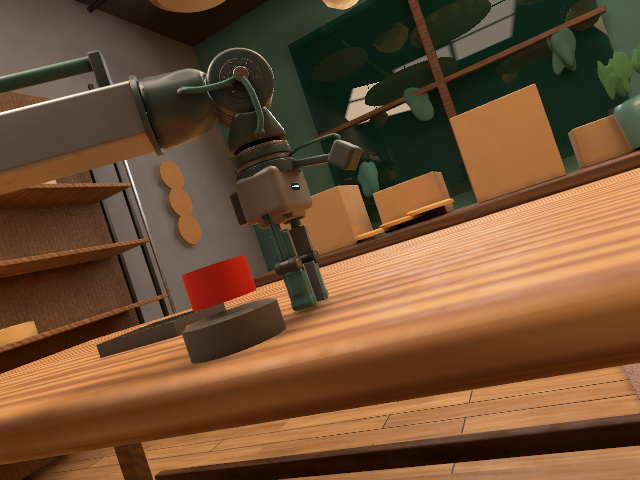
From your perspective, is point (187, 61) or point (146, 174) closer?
point (146, 174)

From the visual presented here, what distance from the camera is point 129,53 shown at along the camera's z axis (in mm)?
5331

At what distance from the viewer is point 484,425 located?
1.751 meters

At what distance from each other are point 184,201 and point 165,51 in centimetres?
214.5

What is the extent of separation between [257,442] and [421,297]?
7.421 feet

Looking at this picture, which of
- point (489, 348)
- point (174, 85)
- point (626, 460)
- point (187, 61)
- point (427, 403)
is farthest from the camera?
point (187, 61)

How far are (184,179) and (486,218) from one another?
492.2 centimetres

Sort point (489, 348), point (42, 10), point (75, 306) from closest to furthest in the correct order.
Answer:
point (489, 348), point (75, 306), point (42, 10)

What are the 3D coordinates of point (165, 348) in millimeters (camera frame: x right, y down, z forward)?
(-199, 140, 596)

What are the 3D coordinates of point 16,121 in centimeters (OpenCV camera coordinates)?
(-28.3, -11.0, 43.0)

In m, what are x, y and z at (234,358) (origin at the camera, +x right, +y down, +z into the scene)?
(-0.066, 0.092, 0.357)

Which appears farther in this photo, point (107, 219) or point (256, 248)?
point (256, 248)

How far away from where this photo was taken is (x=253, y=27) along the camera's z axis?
614.2 centimetres

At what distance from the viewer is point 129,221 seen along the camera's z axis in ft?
15.025

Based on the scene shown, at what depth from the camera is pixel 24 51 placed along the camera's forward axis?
411.3cm

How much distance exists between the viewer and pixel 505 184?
273.5 centimetres

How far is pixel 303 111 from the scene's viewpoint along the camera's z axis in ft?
19.687

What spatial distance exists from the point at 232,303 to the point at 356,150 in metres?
0.724

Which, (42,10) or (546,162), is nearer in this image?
(546,162)

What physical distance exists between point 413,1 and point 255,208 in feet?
18.006

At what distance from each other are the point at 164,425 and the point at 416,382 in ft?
0.689

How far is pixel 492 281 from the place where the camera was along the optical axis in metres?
0.319

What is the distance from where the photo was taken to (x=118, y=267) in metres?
4.175
